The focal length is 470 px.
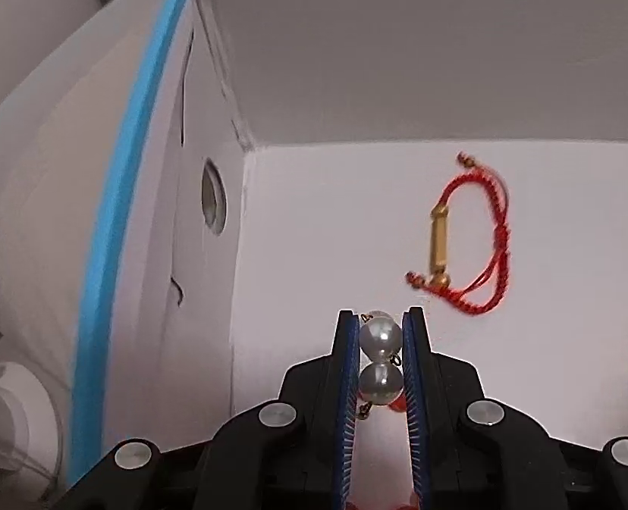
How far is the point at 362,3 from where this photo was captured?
0.173m

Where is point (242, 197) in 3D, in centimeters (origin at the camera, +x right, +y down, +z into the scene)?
(-3.9, -3.1, 24.9)

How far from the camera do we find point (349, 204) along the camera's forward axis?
241mm

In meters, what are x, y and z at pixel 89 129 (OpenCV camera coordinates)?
(-0.155, -0.081, 0.283)

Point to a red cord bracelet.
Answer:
[462, 250]

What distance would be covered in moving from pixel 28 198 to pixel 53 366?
0.360ft

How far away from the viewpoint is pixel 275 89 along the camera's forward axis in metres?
0.220

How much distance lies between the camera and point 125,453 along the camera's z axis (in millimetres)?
71

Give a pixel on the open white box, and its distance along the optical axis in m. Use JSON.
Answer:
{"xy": [458, 61], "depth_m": 0.200}

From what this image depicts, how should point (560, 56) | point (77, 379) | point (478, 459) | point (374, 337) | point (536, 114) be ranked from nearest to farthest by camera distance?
point (478, 459)
point (77, 379)
point (374, 337)
point (560, 56)
point (536, 114)

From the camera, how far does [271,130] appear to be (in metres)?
0.248

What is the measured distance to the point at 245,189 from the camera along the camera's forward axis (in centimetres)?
25.1

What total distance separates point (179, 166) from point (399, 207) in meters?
0.122

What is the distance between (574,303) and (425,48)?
5.74 inches

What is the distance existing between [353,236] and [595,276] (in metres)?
0.130

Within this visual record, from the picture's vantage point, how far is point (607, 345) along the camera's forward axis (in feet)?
0.644

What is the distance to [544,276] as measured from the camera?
0.215m

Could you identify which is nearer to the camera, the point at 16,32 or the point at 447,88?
the point at 447,88
